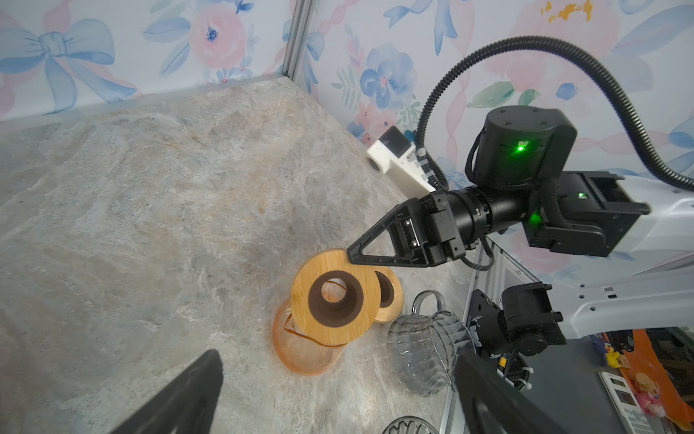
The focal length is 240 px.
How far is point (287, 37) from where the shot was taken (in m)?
0.682

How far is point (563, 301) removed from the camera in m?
0.358

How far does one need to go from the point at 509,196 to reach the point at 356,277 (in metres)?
0.185

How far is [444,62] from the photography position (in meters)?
0.556

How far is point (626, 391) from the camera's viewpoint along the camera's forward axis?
1.815 feet

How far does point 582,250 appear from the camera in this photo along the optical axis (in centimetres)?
24.6

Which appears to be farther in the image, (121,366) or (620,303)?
(620,303)

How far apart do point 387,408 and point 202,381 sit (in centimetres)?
34.4

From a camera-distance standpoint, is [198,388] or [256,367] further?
[256,367]

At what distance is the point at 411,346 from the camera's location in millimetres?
357

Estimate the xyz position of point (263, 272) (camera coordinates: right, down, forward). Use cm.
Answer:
(-11.9, 7.3, 37.4)

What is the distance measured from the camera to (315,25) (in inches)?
26.36

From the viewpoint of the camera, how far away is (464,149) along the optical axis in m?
0.620

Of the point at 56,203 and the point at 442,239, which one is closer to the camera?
the point at 442,239

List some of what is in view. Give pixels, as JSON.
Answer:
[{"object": "wooden ring", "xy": [334, 297]}, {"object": "orange carafe", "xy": [307, 353]}]

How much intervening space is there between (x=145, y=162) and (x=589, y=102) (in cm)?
80.2

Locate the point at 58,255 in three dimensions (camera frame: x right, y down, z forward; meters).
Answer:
(-0.330, 0.036, 0.283)

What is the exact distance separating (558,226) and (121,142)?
60.1 cm
